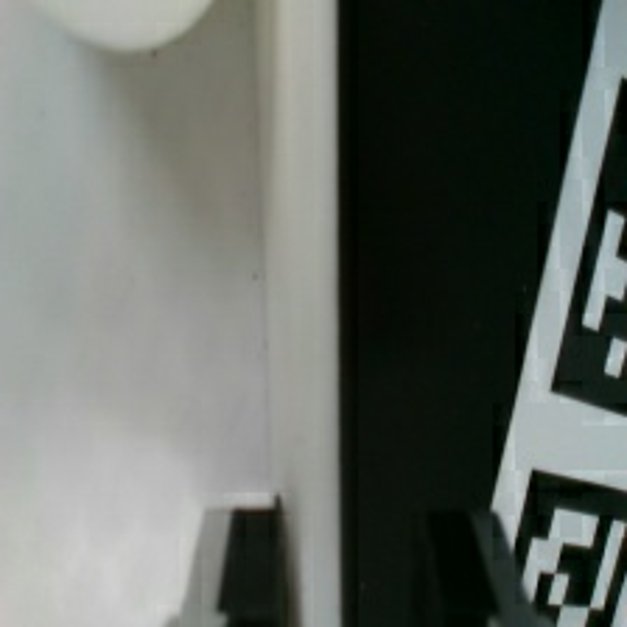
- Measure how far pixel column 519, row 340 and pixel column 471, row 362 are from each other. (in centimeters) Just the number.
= 1.4
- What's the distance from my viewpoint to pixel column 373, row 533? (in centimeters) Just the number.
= 11.2
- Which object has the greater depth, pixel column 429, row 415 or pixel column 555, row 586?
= pixel column 555, row 586
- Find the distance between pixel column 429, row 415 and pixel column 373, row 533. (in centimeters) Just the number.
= 2.2
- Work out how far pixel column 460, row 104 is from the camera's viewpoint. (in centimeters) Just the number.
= 9.8
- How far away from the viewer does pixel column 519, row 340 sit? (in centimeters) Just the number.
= 11.5
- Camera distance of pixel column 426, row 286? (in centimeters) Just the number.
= 10.4
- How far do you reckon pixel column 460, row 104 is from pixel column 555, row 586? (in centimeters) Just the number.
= 9.2
